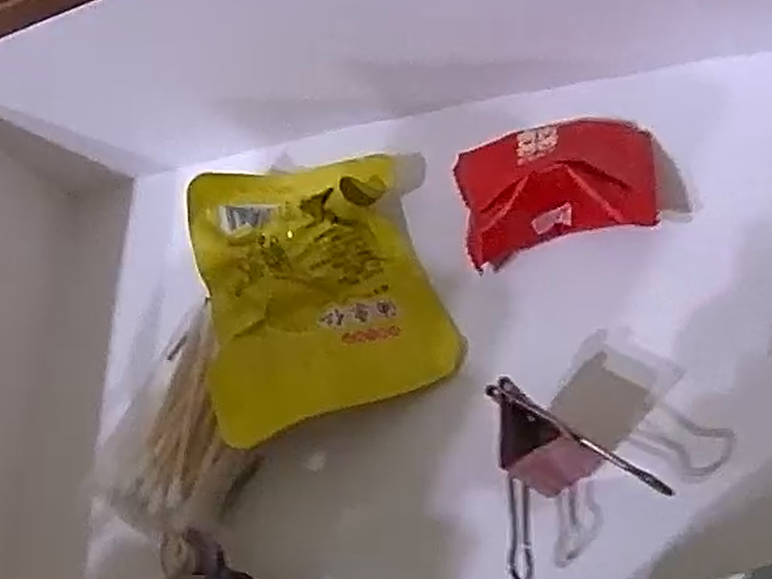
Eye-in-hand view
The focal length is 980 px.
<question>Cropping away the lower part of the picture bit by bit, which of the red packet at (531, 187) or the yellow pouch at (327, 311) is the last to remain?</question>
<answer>the red packet</answer>
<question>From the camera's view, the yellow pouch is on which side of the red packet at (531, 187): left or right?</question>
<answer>left</answer>
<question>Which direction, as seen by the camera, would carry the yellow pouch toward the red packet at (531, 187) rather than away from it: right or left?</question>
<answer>right</answer>
